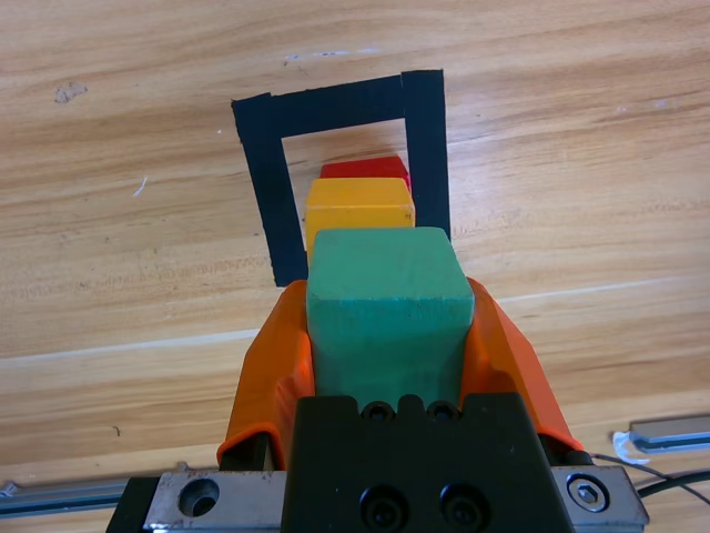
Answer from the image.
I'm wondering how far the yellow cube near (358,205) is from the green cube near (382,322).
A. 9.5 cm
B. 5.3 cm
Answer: B
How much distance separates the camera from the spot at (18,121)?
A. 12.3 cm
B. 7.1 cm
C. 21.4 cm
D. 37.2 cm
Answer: C
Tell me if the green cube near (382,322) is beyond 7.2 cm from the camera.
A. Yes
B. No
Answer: A
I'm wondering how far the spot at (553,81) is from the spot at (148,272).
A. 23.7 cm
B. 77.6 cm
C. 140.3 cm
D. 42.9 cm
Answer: A
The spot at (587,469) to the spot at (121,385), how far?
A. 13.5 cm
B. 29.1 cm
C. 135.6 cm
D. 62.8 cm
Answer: B
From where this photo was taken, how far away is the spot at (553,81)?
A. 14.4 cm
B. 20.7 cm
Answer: B
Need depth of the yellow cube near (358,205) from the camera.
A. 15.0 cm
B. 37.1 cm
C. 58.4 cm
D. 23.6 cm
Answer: A
